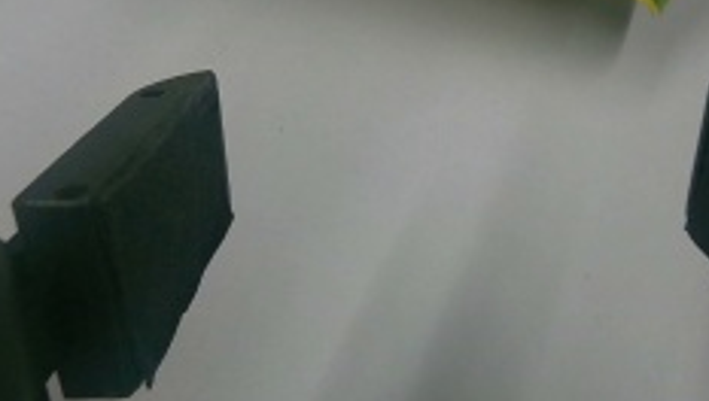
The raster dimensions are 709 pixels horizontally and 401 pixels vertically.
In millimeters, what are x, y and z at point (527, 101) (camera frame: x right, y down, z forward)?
(48, -27, 178)

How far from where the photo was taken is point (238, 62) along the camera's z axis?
18.0cm

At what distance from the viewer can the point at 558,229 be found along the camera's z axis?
0.158 m

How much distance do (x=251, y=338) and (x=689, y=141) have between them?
126 millimetres

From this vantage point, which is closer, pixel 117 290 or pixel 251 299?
pixel 117 290

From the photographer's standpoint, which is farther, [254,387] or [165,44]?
[165,44]

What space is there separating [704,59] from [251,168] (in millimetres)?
139

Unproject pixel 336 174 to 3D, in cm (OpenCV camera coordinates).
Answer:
(-0.4, -0.7, 16.4)

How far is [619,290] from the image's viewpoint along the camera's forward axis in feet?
0.494

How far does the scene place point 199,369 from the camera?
139 mm

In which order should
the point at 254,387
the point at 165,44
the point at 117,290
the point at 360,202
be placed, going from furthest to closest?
the point at 165,44 → the point at 360,202 → the point at 254,387 → the point at 117,290

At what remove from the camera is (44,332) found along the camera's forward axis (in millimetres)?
75

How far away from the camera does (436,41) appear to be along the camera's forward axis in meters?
0.188

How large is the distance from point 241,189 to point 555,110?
8.6 centimetres

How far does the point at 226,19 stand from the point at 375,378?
109 millimetres

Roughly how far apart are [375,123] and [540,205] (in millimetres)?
47

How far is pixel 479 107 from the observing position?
17.6cm

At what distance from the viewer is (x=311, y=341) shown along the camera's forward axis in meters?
0.142

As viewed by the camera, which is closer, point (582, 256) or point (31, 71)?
point (582, 256)

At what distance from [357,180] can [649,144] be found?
8.1cm

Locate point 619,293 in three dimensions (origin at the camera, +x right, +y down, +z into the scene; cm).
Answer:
(6.2, 2.2, 15.0)

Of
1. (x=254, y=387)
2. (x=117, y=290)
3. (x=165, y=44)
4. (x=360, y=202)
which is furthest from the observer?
(x=165, y=44)

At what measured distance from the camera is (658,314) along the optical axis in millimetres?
148
